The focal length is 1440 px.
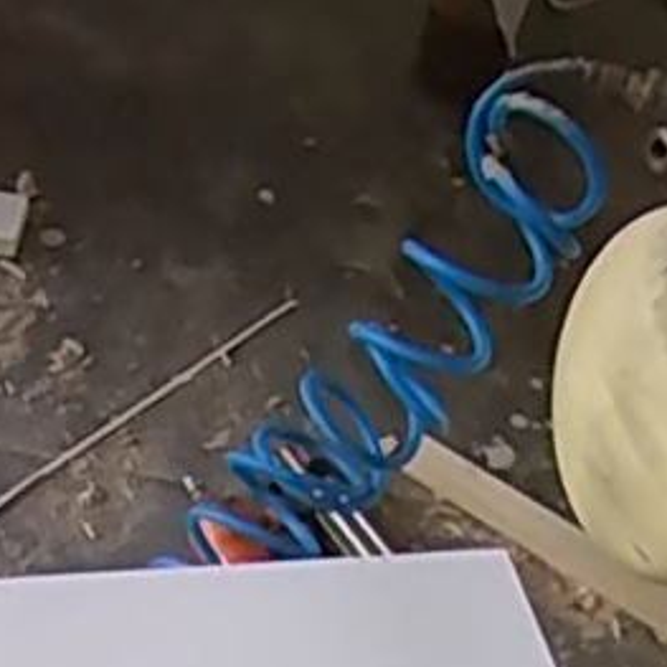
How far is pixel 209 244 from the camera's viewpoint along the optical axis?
1138 mm

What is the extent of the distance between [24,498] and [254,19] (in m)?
0.596

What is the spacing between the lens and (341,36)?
135.1 cm

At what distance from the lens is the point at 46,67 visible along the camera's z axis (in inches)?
49.27

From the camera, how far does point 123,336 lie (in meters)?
1.063

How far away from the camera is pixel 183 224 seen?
1152 mm

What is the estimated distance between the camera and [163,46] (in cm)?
129.9

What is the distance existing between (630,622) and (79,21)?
727 millimetres

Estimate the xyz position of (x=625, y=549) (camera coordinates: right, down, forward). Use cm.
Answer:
(17.3, 12.9, 88.9)

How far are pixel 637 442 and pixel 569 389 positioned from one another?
0.110 meters

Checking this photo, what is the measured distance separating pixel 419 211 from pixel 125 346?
0.975 feet

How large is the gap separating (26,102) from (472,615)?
29.21 inches

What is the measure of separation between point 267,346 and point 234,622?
0.494 metres

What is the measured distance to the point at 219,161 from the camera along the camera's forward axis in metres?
1.206

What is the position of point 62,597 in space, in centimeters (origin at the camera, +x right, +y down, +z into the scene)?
(-11.3, 11.0, 59.3)

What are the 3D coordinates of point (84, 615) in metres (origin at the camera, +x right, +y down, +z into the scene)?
(-0.102, 0.116, 0.584)

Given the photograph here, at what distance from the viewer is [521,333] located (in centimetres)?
114.7

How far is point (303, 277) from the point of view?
114.6 centimetres
